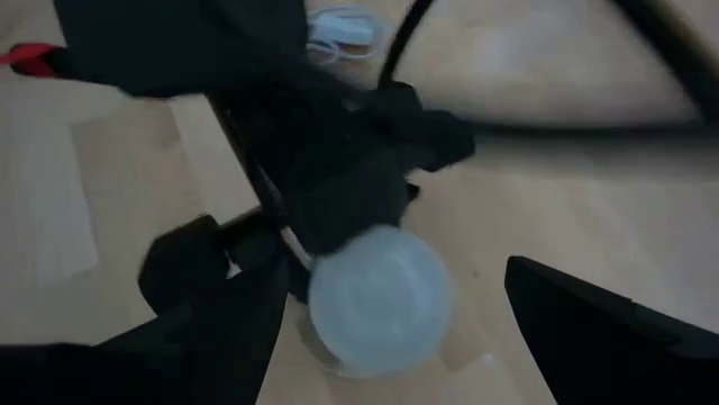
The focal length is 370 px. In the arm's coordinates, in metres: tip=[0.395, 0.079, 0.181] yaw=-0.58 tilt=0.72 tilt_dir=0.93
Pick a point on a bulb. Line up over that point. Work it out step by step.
Bulb: pixel (381, 297)
Spot straight below the gripper: (361, 313)
Offset right in the image ≈ -0.001 m
Offset up in the image ≈ -0.006 m (measured parallel to the ground, though from here the point appears above the landing spot)
Image right, in the arm's axes = (cos(yaw), sin(yaw)) = (cos(-0.58), sin(-0.58)) = (0.836, -0.548)
Image up, in the arm's axes = (-sin(yaw), cos(yaw)) = (0.548, 0.836)
Move = offset right * image right + offset up * image up = -0.001 * (0.836, -0.548) + (-0.006) * (0.548, 0.836) = (-0.004, -0.004) m
New position = tip + move = (0.395, 0.079) + (-0.004, -0.004) = (0.391, 0.075) m
Length of the move = sqrt((-0.004)^2 + (-0.004)^2) = 0.006 m
Lined up before moving (within 0.02 m)? 0.006 < 0.02, so yes
